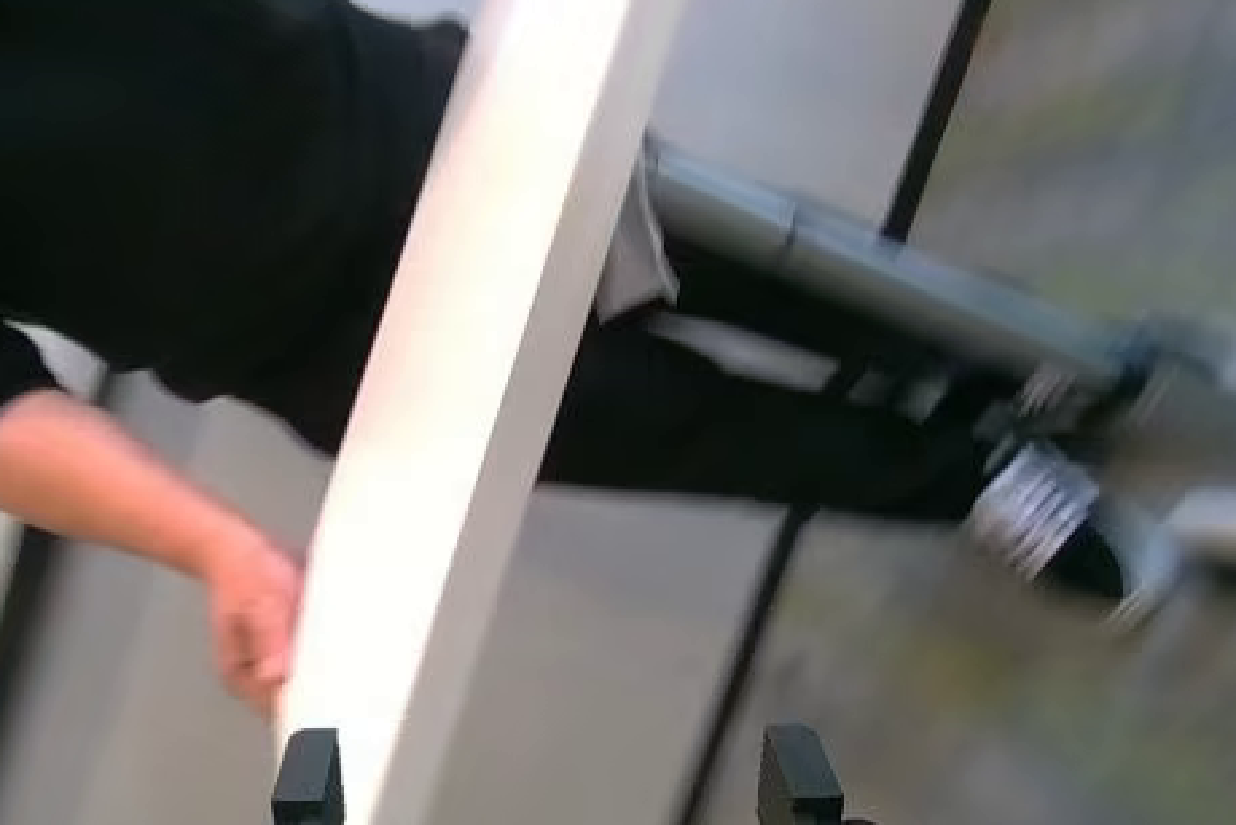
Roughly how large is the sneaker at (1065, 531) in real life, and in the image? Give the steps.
Real span: about 18.7 cm
Edges: (993, 481), (1162, 600)
Span in the image = sqrt((1162 - 993)^2 + (600 - 481)^2) = 207 px
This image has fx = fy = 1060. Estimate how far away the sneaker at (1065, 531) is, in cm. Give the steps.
Distance from the camera = focal length * real span / span in the image = 1060 * 18.7 / 207 = 95.8 cm
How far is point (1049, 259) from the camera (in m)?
1.272
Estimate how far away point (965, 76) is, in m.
1.531
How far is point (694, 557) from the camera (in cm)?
155.0
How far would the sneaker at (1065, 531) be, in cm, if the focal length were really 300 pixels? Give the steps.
Distance from the camera = focal length * real span / span in the image = 300 * 18.7 / 207 = 27.1 cm
